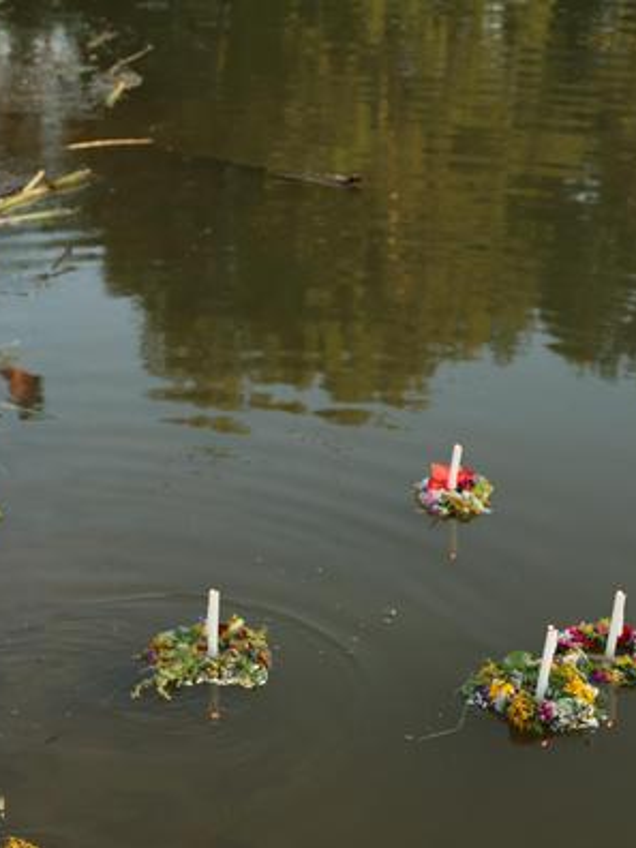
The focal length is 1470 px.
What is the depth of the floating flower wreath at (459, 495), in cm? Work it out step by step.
Edges: (414, 492), (494, 492)
Actual size ≈ 34.0 cm
Size in pixels = 494 − 414 = 80 px
Depth = focal length × actual size ÷ size in pixels = 1470 × 34.0 ÷ 80 = 624.8 cm
